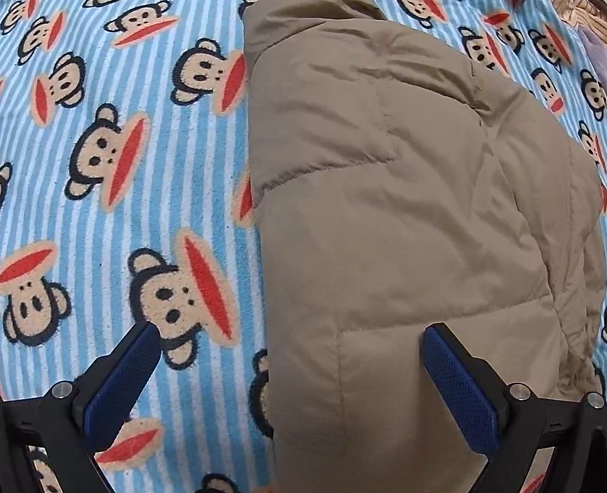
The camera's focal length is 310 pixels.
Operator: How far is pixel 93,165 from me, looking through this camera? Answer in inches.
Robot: 7.9
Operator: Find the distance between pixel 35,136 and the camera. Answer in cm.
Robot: 18.9
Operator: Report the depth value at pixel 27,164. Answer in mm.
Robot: 184
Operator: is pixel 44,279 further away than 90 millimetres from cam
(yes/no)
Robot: Yes
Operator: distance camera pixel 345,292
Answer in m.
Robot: 0.126
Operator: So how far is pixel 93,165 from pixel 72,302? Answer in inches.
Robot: 4.2
